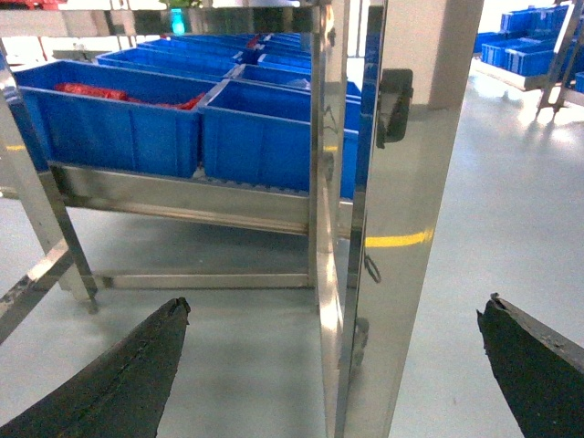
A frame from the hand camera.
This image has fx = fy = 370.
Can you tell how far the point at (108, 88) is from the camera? It's 108.3 centimeters away.
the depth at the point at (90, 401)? It's 6.7 centimeters away.
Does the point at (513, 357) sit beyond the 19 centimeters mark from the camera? No.
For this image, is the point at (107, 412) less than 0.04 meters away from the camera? No.
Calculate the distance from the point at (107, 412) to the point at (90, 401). ~0.5 centimeters
